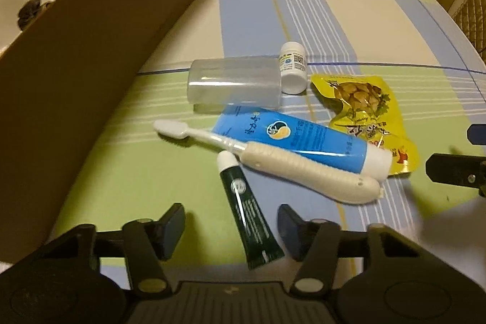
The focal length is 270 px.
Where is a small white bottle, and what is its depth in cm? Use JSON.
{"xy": [293, 67], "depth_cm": 21.6}
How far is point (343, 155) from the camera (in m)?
0.18
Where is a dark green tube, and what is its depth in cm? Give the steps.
Pixel: (250, 213)
Endpoints: (221, 151), (267, 263)
Size in the image = √((267 - 221)² + (263 - 151)²) = 121 px
Real size ≈ 8.2 cm
Distance from the camera = focal length × real size / size in the image = 270 × 8.2 / 121 = 18.3 cm
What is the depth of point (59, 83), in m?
0.14
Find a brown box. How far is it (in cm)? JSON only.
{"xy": [65, 87], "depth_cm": 14.6}
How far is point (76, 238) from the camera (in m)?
0.08
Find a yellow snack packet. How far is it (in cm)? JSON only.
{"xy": [363, 112], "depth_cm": 20.3}
